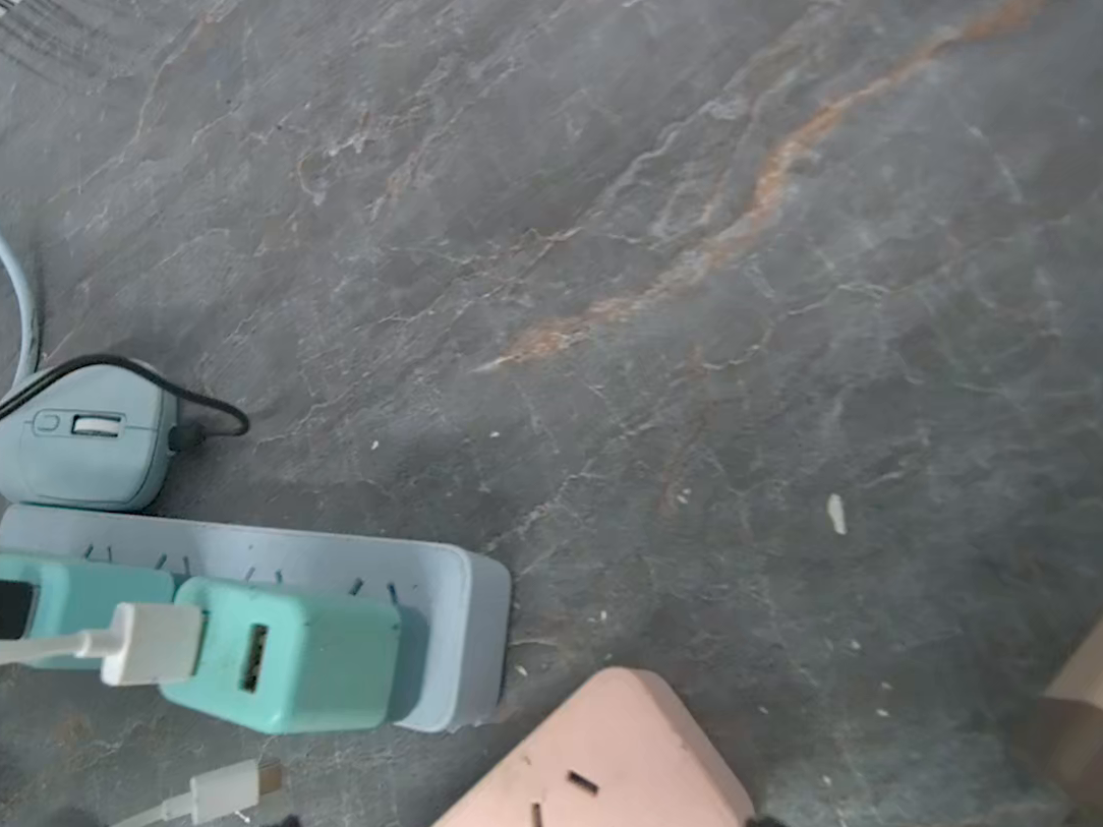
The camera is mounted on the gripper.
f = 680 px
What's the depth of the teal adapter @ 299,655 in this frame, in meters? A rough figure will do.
Approx. 0.14 meters
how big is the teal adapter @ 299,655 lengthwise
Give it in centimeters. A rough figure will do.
Approx. 4 centimeters
